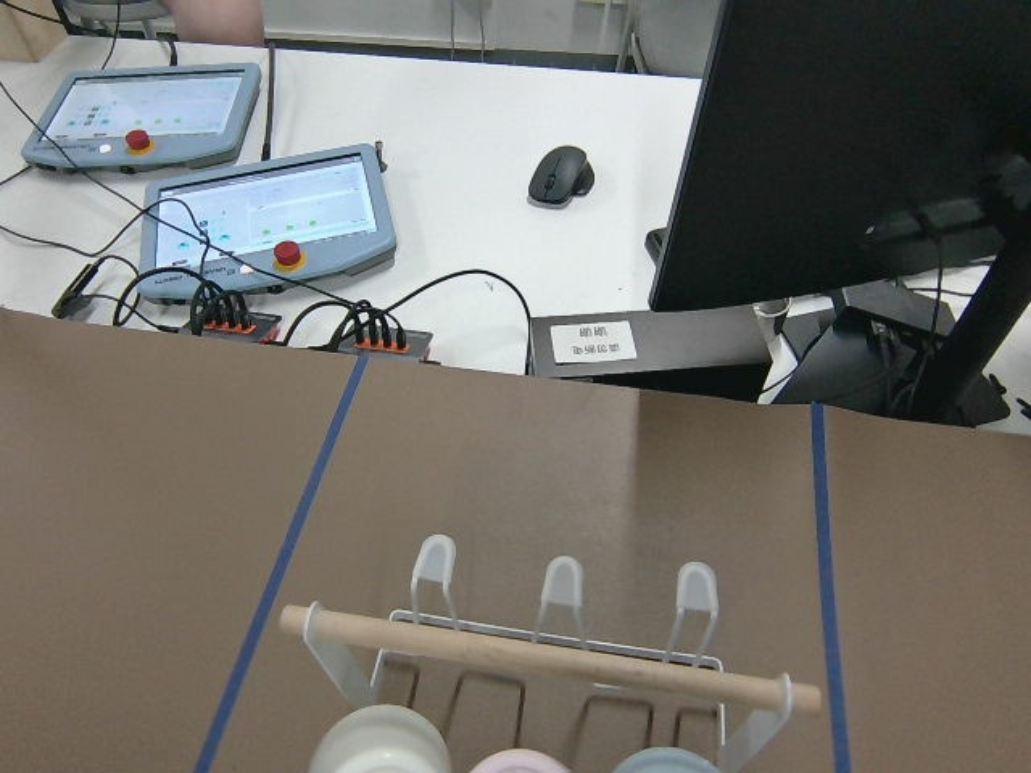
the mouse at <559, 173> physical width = 8cm
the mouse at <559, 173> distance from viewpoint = 96cm
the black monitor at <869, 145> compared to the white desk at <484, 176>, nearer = The black monitor
